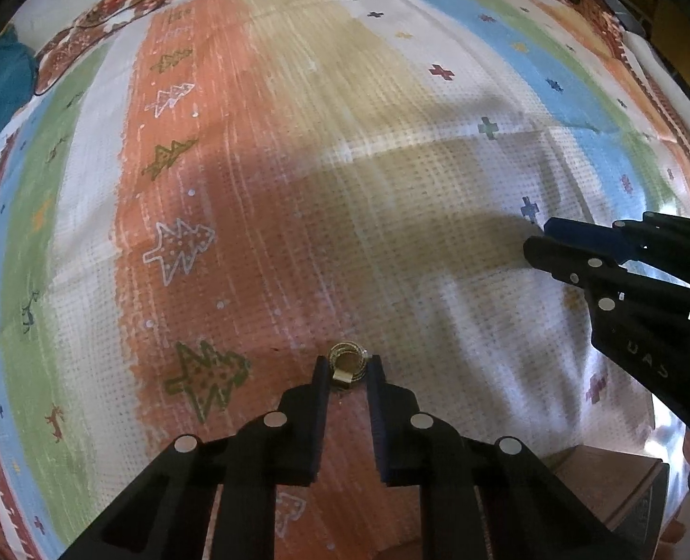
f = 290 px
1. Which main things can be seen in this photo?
Black grippers, a striped patterned cloth, a small ring-shaped item and a brown box-like object
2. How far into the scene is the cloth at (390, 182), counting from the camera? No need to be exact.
roughly 139mm
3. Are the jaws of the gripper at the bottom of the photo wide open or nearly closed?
They are nearly closed, with just a small gap between the tips.
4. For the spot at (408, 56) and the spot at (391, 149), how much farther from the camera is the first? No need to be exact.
roughly 23mm
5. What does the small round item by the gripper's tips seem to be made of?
Gold-coloured metal
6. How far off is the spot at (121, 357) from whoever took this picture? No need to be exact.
roughly 112mm
